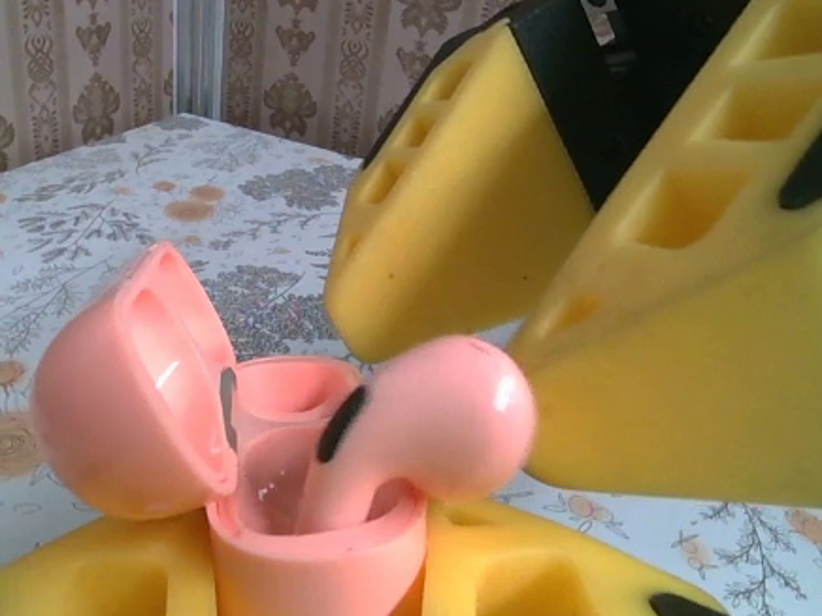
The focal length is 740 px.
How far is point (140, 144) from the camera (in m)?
0.731
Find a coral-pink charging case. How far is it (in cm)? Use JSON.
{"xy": [123, 407], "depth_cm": 6.0}
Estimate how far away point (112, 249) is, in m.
0.526
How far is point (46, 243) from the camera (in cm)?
52.3
